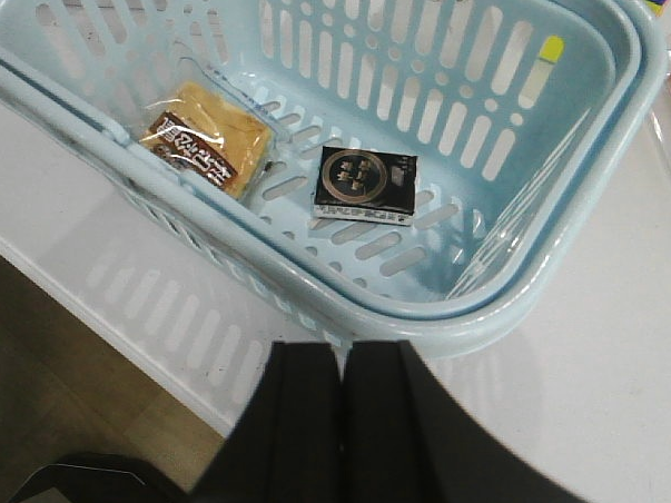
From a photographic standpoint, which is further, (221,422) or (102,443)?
(102,443)

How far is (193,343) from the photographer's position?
1.252ft

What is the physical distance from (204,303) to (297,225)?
8.9 cm

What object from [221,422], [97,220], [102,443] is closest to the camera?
[221,422]

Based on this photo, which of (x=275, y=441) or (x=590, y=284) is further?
(x=590, y=284)

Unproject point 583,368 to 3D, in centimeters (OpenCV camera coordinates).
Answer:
(16.9, 8.0, 37.9)

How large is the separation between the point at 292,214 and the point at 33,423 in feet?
3.120

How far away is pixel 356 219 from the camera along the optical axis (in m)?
0.411

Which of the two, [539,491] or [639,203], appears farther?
[639,203]

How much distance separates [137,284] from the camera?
40.0 cm

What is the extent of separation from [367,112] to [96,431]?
941 mm

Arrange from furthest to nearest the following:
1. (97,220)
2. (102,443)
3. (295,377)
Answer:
(102,443), (97,220), (295,377)

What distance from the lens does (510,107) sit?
0.353 meters

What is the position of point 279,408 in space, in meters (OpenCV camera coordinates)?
(-0.009, 0.026, 0.090)

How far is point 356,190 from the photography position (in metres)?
0.399

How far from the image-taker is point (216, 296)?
39.7 cm

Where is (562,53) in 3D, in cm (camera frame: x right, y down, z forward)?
(12.6, -10.9, 30.4)

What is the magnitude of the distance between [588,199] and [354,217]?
0.684 feet

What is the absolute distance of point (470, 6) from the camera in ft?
1.047

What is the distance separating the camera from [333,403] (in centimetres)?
9.3

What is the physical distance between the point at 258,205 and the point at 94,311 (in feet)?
0.458

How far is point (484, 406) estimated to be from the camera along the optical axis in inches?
14.44

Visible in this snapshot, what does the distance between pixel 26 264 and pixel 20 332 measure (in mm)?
902
